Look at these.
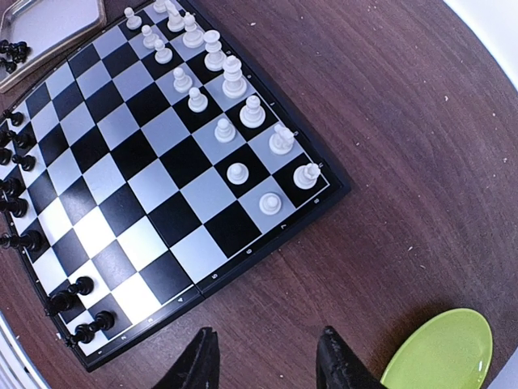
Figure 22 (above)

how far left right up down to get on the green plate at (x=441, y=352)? Go 17.9 cm to the right and 14.5 cm down.
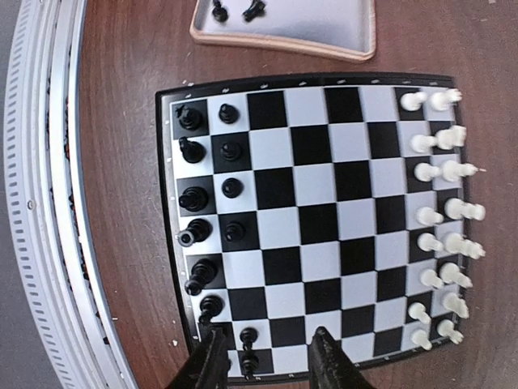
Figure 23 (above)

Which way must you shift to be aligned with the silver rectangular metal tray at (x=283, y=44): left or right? Hmm, right.
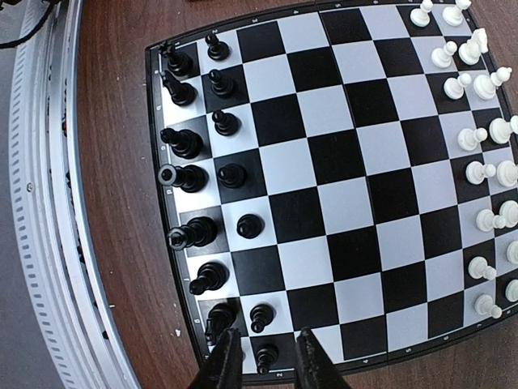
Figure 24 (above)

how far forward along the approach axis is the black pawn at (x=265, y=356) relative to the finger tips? 4.4 cm in the pointing direction.
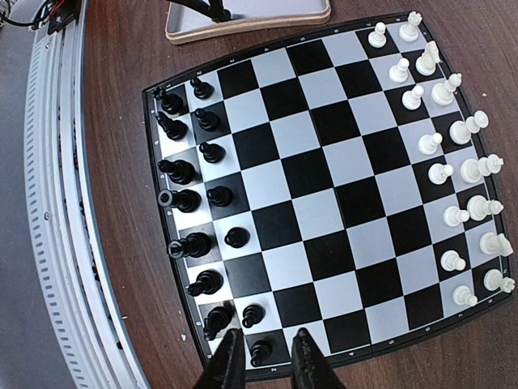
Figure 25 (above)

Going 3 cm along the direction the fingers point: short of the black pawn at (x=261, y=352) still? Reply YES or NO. YES
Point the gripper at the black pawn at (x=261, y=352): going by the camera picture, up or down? Direction: down.
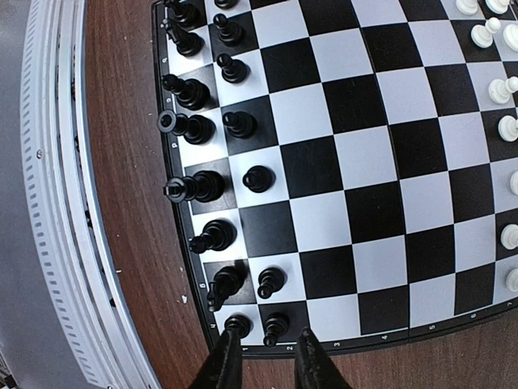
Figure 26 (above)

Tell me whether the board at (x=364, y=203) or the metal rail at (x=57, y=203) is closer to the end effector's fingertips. Closer one's the board.
